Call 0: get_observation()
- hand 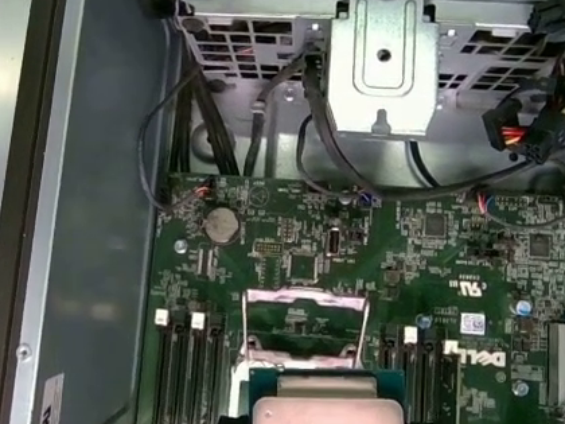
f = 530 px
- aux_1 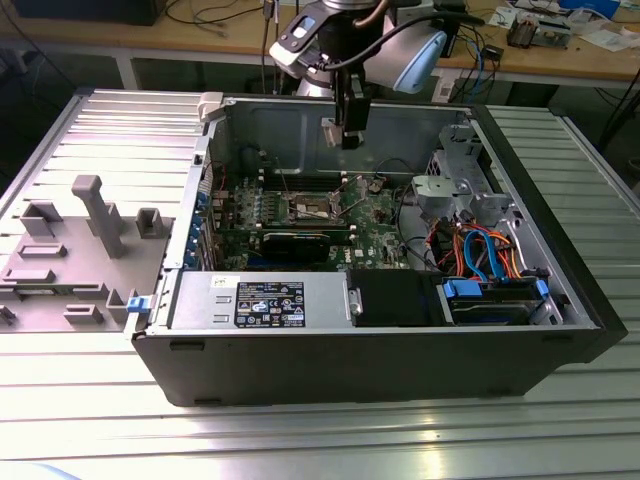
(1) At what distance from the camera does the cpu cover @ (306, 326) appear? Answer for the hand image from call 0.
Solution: approx. 307 mm
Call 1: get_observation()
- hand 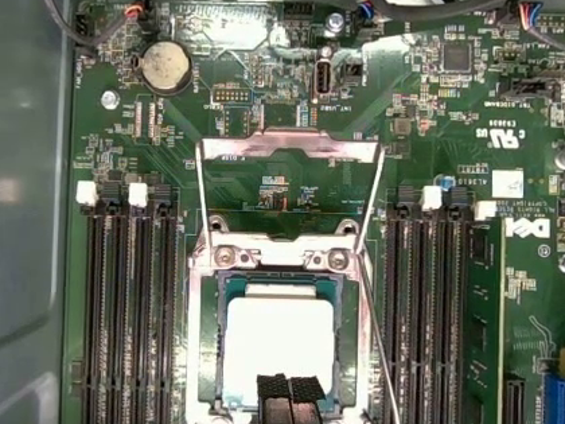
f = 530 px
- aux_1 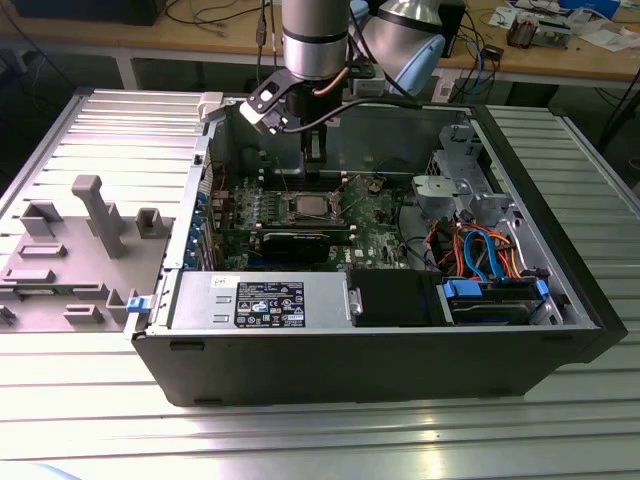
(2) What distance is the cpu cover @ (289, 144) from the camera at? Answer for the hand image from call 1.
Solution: approx. 217 mm
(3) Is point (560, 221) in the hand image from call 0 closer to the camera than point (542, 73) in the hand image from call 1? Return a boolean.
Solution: false
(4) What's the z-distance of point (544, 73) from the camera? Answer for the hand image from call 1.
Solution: approx. 226 mm
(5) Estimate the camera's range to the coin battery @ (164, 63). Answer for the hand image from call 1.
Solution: approx. 217 mm
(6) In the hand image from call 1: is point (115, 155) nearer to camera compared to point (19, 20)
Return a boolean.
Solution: false
